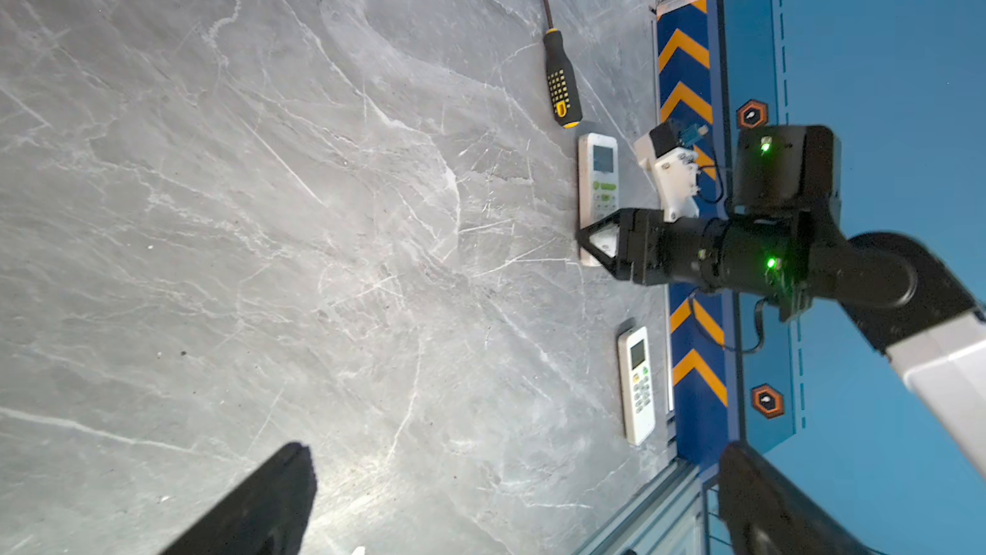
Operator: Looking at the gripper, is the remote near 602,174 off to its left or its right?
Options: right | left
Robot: right
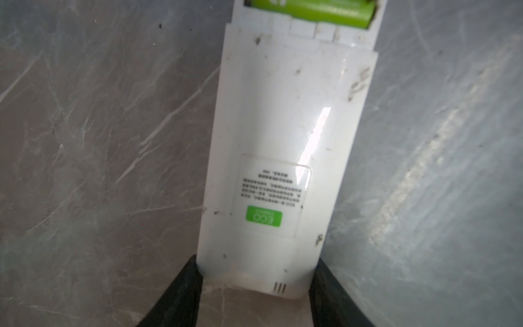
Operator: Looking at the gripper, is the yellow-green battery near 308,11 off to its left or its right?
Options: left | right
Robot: right
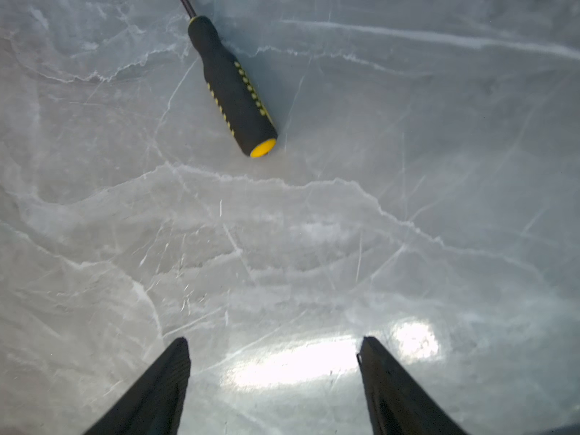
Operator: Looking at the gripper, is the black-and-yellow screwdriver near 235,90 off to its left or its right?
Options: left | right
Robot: left
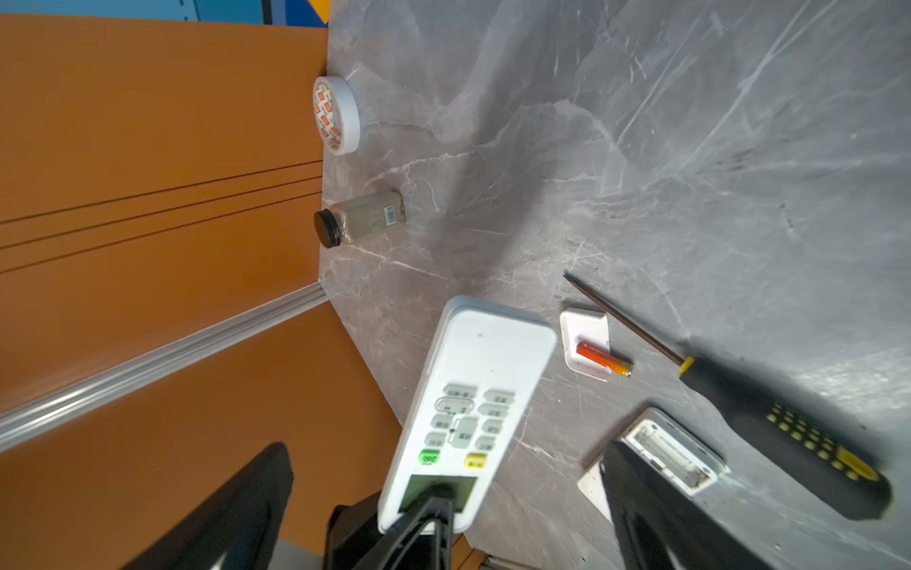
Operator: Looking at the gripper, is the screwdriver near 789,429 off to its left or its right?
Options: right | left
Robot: right
